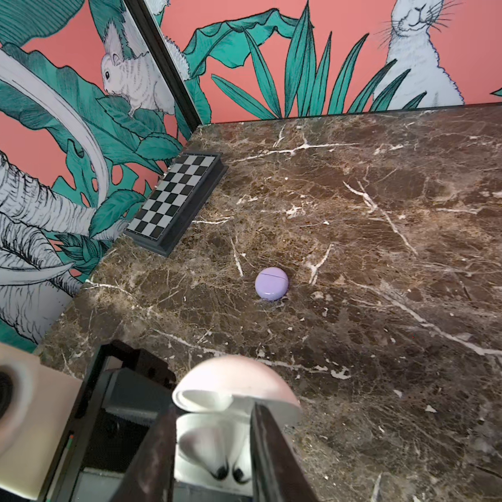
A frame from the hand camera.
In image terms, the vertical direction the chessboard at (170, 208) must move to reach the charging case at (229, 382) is down.
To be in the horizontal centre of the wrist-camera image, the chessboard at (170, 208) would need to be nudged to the right.
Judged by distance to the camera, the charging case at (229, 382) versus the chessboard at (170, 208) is closer.
